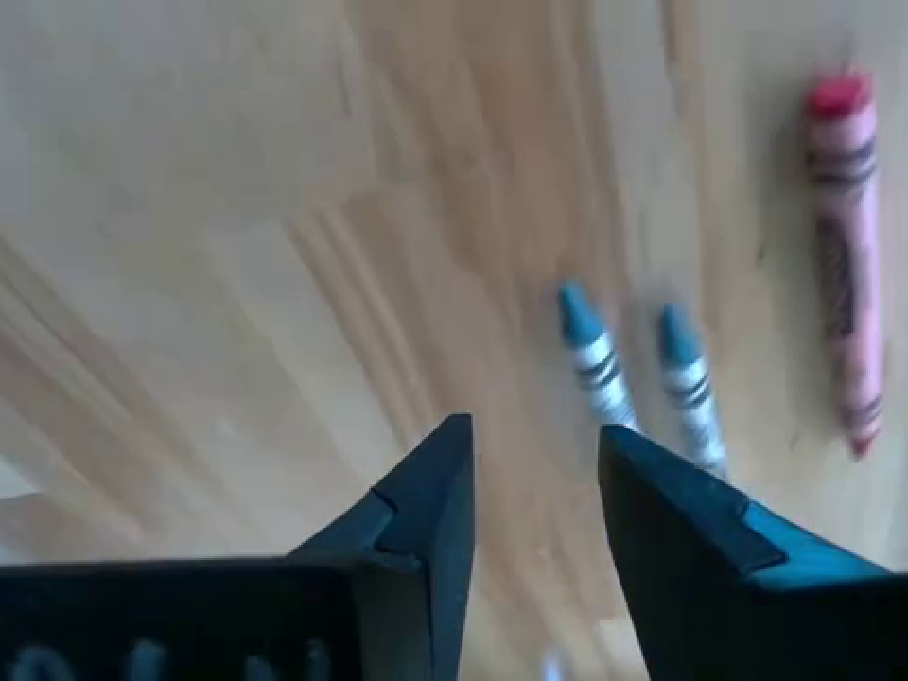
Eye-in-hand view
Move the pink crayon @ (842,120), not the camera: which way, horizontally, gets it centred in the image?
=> Left.
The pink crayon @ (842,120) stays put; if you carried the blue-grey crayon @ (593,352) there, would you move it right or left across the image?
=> Right.
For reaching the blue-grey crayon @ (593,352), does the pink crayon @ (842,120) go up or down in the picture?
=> Down.
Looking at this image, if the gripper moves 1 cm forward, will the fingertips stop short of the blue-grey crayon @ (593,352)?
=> Yes.
